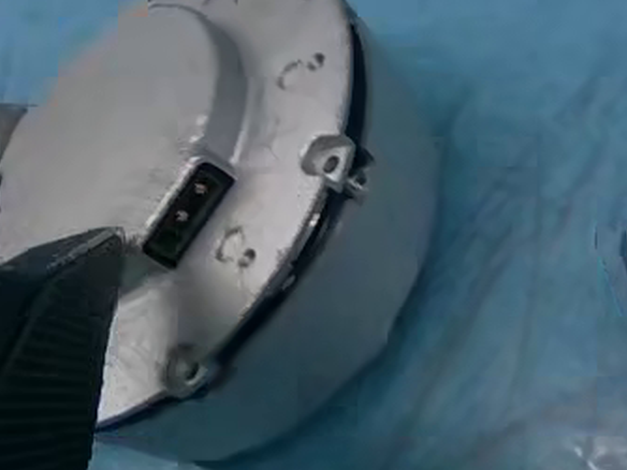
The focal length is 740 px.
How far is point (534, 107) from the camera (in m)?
0.147
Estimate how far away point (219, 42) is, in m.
0.124
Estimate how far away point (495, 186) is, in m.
0.143
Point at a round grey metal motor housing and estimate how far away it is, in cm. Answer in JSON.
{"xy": [236, 128], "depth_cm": 12.0}
